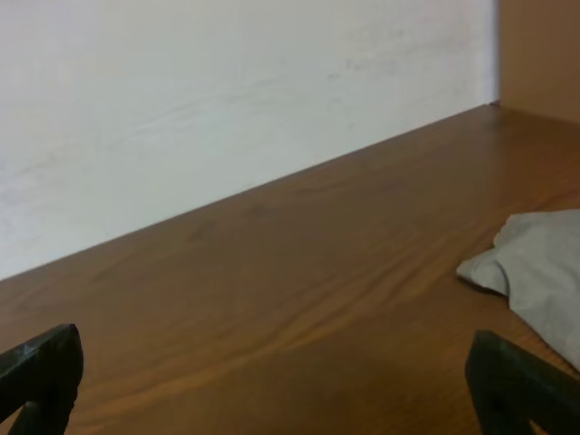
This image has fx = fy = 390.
Operator: The white cloth @ (574,264) on the left side of the tool?
[A] No
[B] Yes
Robot: A
Operator: Find the depth of the white cloth @ (574,264).
[A] 494 mm
[B] 287 mm
[C] 167 mm
[D] 851 mm
Robot: B
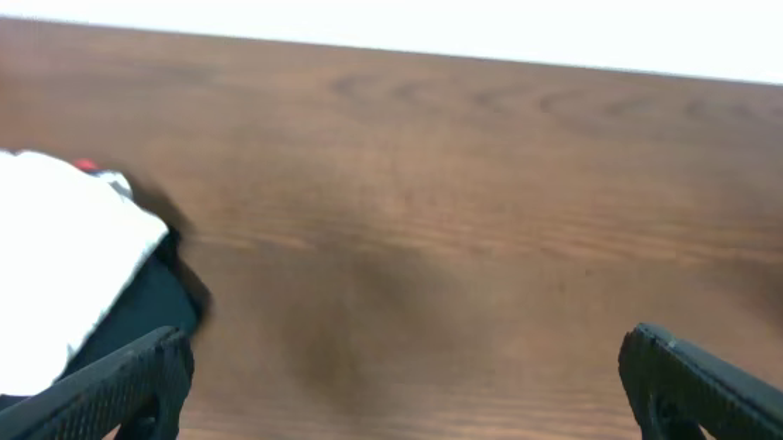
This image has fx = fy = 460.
Operator: The white fabric @ (55,240) on the left side of the tool?
[A] Yes
[B] No
Robot: A
Operator: Find the depth of the white fabric @ (55,240).
[A] 149 mm
[B] 1577 mm
[C] 327 mm
[D] 718 mm
Robot: C
